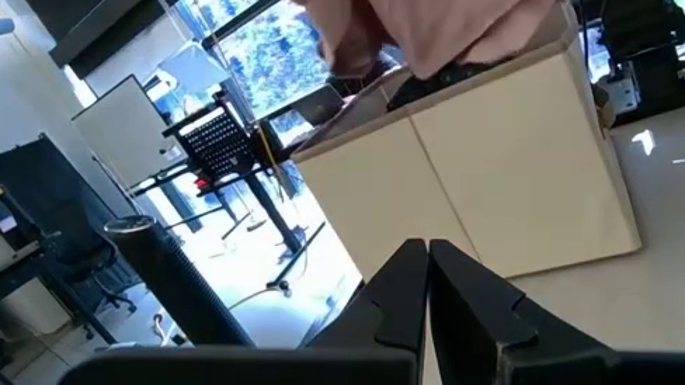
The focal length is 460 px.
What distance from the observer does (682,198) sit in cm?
42.4

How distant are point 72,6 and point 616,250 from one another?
16.084 feet

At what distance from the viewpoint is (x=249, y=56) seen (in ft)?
12.529

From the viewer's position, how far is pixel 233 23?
374.1 centimetres

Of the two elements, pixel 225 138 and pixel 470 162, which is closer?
pixel 470 162

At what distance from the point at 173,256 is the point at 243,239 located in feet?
8.957

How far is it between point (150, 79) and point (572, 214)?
434.8cm

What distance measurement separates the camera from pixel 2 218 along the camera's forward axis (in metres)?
2.797

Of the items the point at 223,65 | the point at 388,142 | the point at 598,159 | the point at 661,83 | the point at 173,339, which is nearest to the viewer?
the point at 598,159

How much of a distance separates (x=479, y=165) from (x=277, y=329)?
2.342 m

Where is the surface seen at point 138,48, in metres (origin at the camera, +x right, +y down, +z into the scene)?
(-1.816, -1.289, 4.154)

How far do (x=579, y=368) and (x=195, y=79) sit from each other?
4266 millimetres

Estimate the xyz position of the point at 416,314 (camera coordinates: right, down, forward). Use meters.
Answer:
(0.011, 0.018, 0.068)

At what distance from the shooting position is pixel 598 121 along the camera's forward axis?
14.62 inches

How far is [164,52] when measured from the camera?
4079 mm

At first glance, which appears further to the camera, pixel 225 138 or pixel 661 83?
pixel 225 138

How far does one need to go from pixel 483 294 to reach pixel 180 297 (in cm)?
150.5

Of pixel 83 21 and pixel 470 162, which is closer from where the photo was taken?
pixel 470 162

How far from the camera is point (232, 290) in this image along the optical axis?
135.05 inches

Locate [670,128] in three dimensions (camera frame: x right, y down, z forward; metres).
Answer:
(0.416, -0.081, 0.543)

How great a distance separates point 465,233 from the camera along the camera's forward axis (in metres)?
0.452

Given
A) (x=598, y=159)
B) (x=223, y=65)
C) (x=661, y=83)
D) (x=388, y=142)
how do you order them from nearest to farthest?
(x=598, y=159) → (x=388, y=142) → (x=661, y=83) → (x=223, y=65)

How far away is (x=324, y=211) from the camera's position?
0.511m
